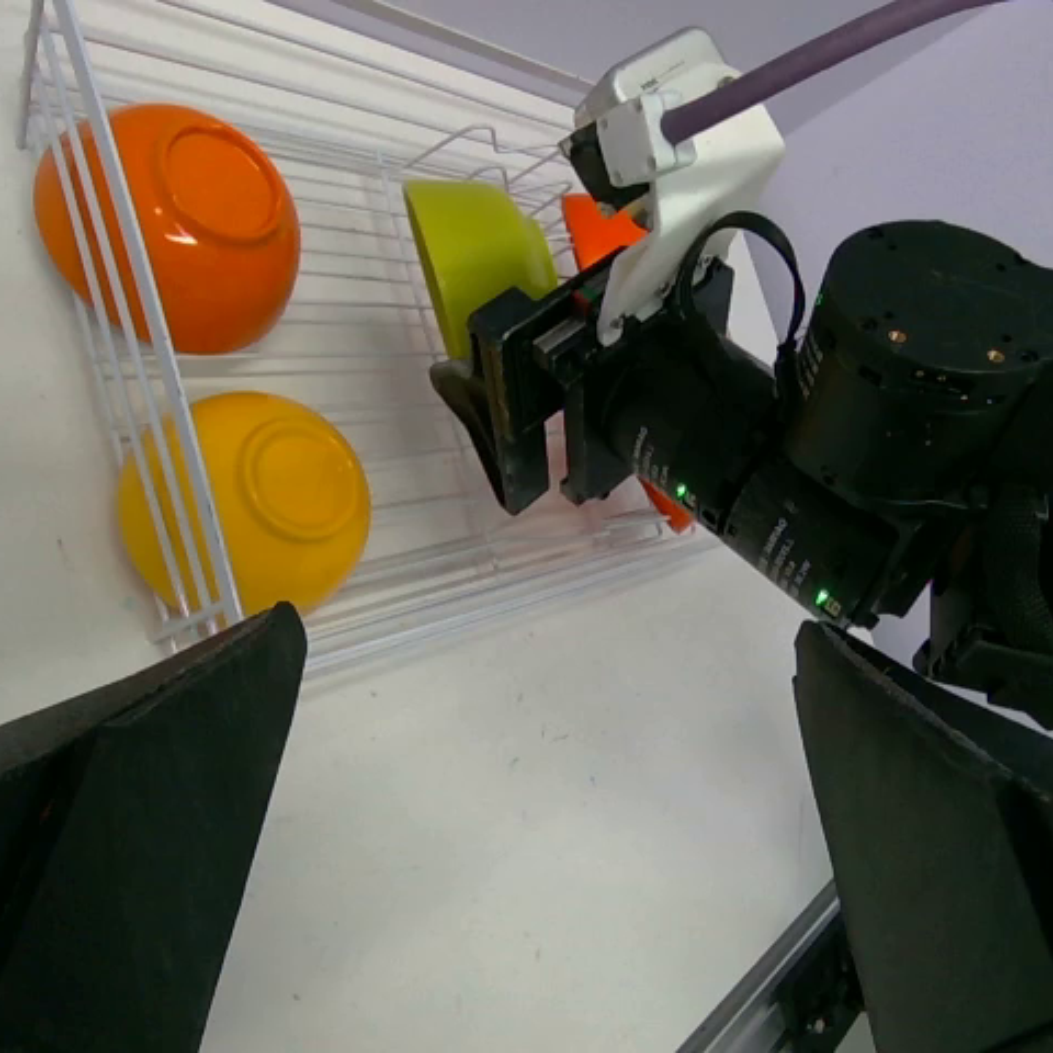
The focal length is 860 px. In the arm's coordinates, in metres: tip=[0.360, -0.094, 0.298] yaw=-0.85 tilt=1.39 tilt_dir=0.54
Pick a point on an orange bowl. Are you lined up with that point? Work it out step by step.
Orange bowl: pixel (216, 209)
Going straight down, the gripper lands at: (48, 790)
Error right in the picture: about -0.017 m (measured parallel to the ground, though from here the point appears right of the landing spot)
Error up in the picture: about 0.234 m
Picture right, in the arm's axes = (cos(yaw), sin(yaw)) = (cos(-0.85), sin(-0.85)) = (0.660, -0.751)
Picture up, in the arm's axes = (-sin(yaw), cos(yaw)) = (0.751, 0.660)
Move = error right * picture right + error up * picture up = -0.017 * (0.660, -0.751) + 0.234 * (0.751, 0.660) = (0.165, 0.167) m
Goal = tip + move = (0.360, -0.094) + (0.165, 0.167) = (0.525, 0.073) m
Length of the move = sqrt(0.165^2 + 0.167^2) = 0.235 m
Lined up (within 0.02 m)? 0.235 >= 0.02, so no
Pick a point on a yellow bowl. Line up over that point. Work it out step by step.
Yellow bowl: pixel (479, 251)
Going straight down, the gripper lands at: (48, 790)
Error right in the picture: about 0.061 m
Error up in the picture: about 0.204 m
Picture right, in the arm's axes = (cos(yaw), sin(yaw)) = (cos(-0.85), sin(-0.85)) = (0.660, -0.751)
Picture up, in the arm's axes = (-sin(yaw), cos(yaw)) = (0.751, 0.660)
Move = error right * picture right + error up * picture up = 0.061 * (0.660, -0.751) + 0.204 * (0.751, 0.660) = (0.193, 0.089) m
Goal = tip + move = (0.360, -0.094) + (0.193, 0.089) = (0.553, -0.005) m
Length of the move = sqrt(0.193^2 + 0.089^2) = 0.213 m
Lined up to begin with (within 0.02 m)? 0.213 >= 0.02, so no
